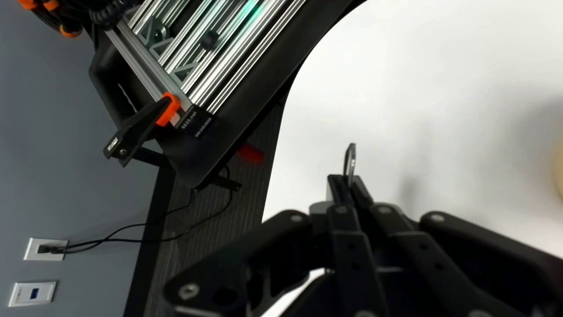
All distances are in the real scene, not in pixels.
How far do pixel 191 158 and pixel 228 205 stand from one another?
918mm

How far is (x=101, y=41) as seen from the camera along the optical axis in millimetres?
549

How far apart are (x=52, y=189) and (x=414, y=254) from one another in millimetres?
1297

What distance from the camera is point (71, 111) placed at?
3.699ft

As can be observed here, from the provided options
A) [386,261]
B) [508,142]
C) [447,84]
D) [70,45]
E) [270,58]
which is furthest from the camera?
[70,45]

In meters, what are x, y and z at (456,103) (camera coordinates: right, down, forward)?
(0.144, -0.047, 0.271)

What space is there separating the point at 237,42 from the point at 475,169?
0.274 metres

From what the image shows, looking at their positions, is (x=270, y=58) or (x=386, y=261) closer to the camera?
(x=386, y=261)

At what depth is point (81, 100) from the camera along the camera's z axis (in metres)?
1.149

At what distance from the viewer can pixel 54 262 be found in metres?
1.123

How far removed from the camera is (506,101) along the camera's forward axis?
25.3 cm

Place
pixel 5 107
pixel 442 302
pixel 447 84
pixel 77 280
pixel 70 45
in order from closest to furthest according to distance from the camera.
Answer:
1. pixel 442 302
2. pixel 447 84
3. pixel 5 107
4. pixel 70 45
5. pixel 77 280

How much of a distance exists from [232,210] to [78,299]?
64.4 cm

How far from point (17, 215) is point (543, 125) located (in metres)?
1.314

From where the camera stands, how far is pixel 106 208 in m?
1.250

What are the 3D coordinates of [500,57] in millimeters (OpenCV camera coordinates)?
(177, -84, 264)

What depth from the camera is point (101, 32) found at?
0.558 metres

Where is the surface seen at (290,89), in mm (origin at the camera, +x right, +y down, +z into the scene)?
(7, -79, 361)

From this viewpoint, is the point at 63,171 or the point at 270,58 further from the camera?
the point at 63,171

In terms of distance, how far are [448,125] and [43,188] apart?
1.241 meters

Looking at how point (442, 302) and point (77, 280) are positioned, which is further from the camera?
point (77, 280)

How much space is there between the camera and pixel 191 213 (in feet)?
4.554

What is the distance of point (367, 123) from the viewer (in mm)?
305
